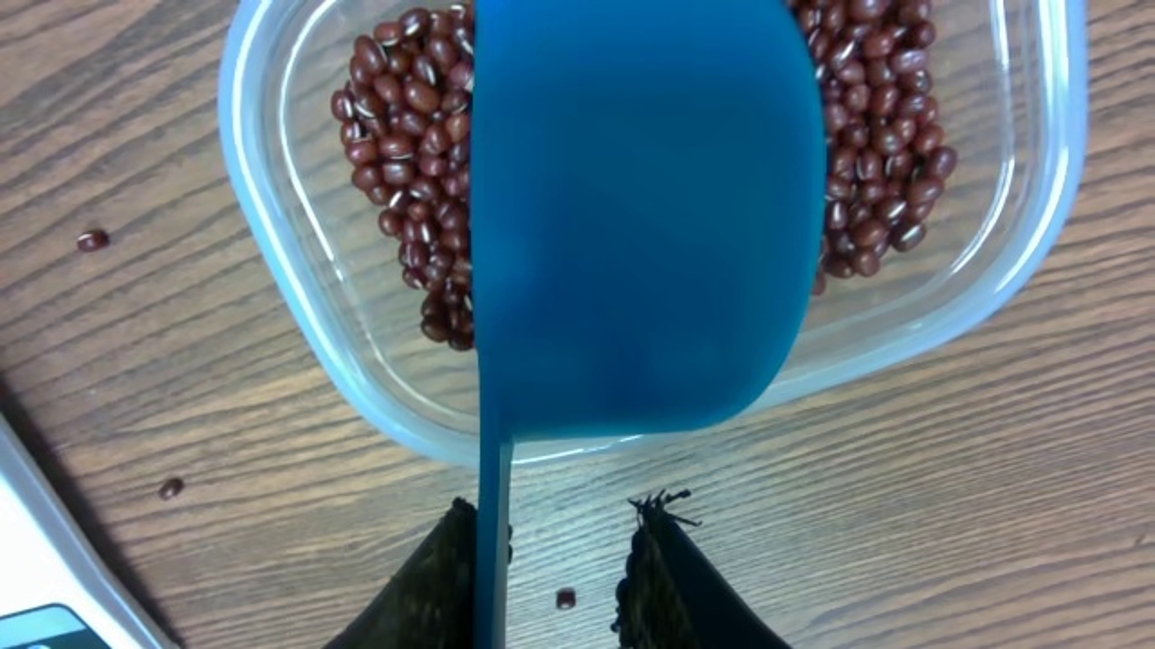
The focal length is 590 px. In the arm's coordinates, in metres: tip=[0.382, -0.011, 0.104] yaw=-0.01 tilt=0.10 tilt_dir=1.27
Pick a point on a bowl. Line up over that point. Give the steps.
Bowl: at (1007, 53)
Going straight down, the gripper lands at: (568, 445)
Gap right in the picture ~ 0.131 m
Gap up in the picture ~ 0.083 m
Picture right, in the arm's axes = (cos(yaw), sin(yaw)) = (cos(-0.01), sin(-0.01)) = (1.000, -0.010)
Picture up, in the arm's axes = (-sin(yaw), cos(yaw)) = (0.010, 1.000)
Move = gap right * picture right + gap up * picture up = 0.131 * (1.000, -0.010) + 0.083 * (0.010, 1.000) = (0.132, 0.082) m
New position = tip + move = (0.382, -0.011) + (0.132, 0.082) = (0.514, 0.071) m
Length of the move = sqrt(0.132**2 + 0.082**2) = 0.155 m
Already lined up (within 0.02 m)? 0.155 >= 0.02, so no
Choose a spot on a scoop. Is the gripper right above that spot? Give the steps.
Scoop: at (652, 146)
Going straight down, the gripper lands at: (568, 445)
Gap right in the picture ~ 0.016 m
Gap up in the picture ~ 0.059 m
Picture right, in the arm's axes = (cos(yaw), sin(yaw)) = (cos(-0.01), sin(-0.01)) = (1.000, -0.010)
Picture up, in the arm's axes = (-sin(yaw), cos(yaw)) = (0.010, 1.000)
Move = gap right * picture right + gap up * picture up = 0.016 * (1.000, -0.010) + 0.059 * (0.010, 1.000) = (0.017, 0.059) m
New position = tip + move = (0.382, -0.011) + (0.017, 0.059) = (0.399, 0.048) m
Length of the move = sqrt(0.017**2 + 0.059**2) = 0.061 m
Lined up (within 0.02 m)? 0.061 >= 0.02, so no
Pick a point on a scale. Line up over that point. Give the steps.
Scale: at (69, 610)
Going straight down, the gripper lands at: (568, 445)
Gap right in the picture ~ -0.181 m
Gap up in the picture ~ -0.105 m
Picture right, in the arm's axes = (cos(yaw), sin(yaw)) = (cos(-0.01), sin(-0.01)) = (1.000, -0.010)
Picture up, in the arm's axes = (-sin(yaw), cos(yaw)) = (0.010, 1.000)
Move = gap right * picture right + gap up * picture up = -0.181 * (1.000, -0.010) + (-0.105) * (0.010, 1.000) = (-0.182, -0.103) m
New position = tip + move = (0.382, -0.011) + (-0.182, -0.103) = (0.200, -0.114) m
Length of the move = sqrt((-0.182)**2 + (-0.103)**2) = 0.209 m
Already lined up (within 0.02 m)? 0.209 >= 0.02, so no
